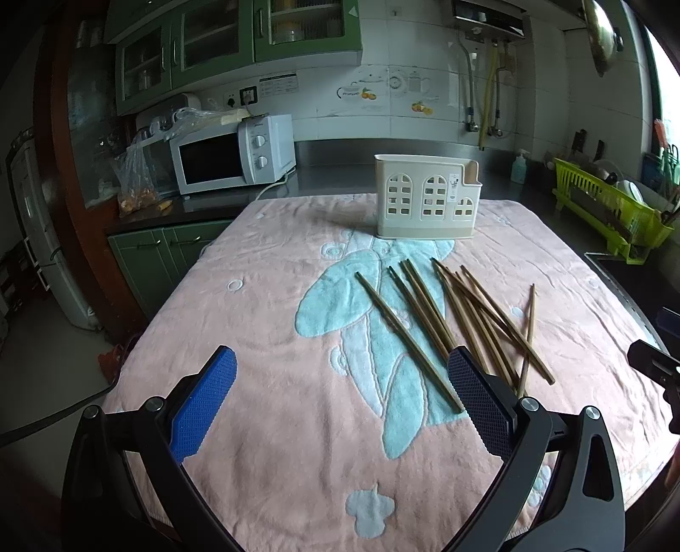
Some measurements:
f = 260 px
depth of the surface at (228, 231)
No need to be exact.

535 mm from the camera.

What is the depth value of the surface at (551, 195)? No need to be exact.

Close to 816 mm.

Check whether the surface at (327, 167) lies at a greater depth than the surface at (314, 293). Reply YES or NO.

YES

